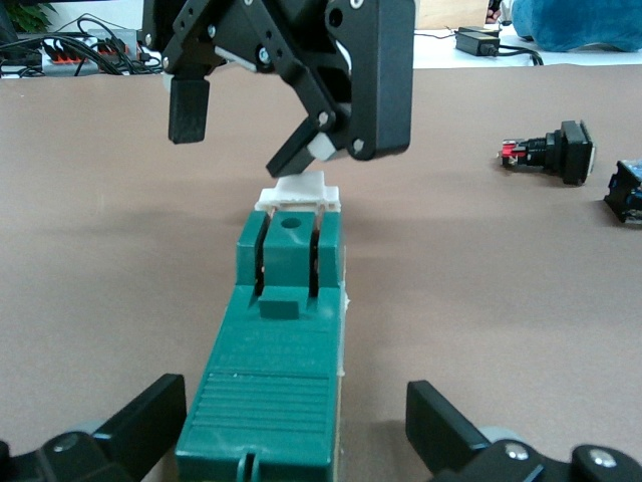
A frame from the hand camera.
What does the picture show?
A green plastic device with a white tip sits between black gripper fingers on a brown surface, with another black robotic gripper above it and small black parts to the right.
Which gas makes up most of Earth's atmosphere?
Nitrogen
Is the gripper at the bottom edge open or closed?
The gripper's two black fingers are spread apart, so it looks open.
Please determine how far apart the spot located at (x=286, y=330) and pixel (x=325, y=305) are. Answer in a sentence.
The vector from the spot located at (x=286, y=330) to pixel (x=325, y=305) has a length of 18 mm.
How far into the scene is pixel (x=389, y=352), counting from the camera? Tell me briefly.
The distance between the lens and pixel (x=389, y=352) is 166 mm.
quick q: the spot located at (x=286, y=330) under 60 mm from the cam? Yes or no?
no
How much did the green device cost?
Can't tell from the photo.
